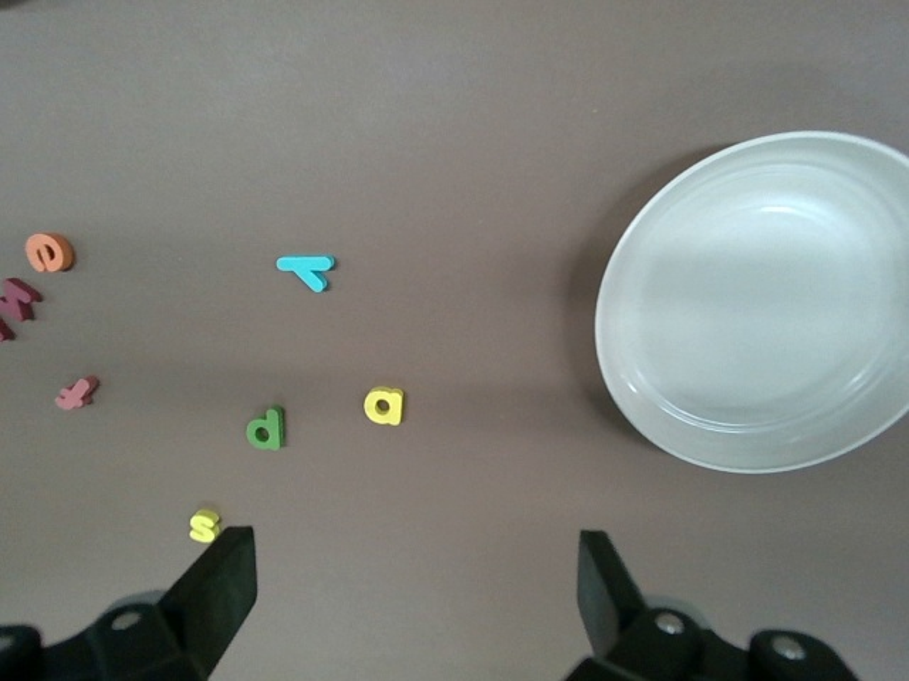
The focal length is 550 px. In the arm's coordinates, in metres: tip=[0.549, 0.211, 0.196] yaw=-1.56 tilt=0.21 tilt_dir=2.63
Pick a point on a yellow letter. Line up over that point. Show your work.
Yellow letter: pixel (382, 406)
Spot straight below the gripper: (471, 342)
Gap right in the image: about -0.062 m
Gap up in the image: about -0.048 m
Image right, in the arm's axes = (cos(yaw), sin(yaw)) = (cos(-1.56), sin(-1.56)) = (0.011, -1.000)
Image up, in the arm's axes = (-sin(yaw), cos(yaw)) = (1.000, 0.011)
Move = gap right * image right + gap up * image up = -0.062 * (0.011, -1.000) + (-0.048) * (1.000, 0.011) = (-0.049, 0.061) m
New position = tip + move = (0.549, 0.211) + (-0.049, 0.061) = (0.500, 0.272) m
Length of the move = sqrt((-0.049)^2 + 0.061^2) = 0.078 m
Lined up to begin with (within 0.02 m)? 0.078 >= 0.02, so no
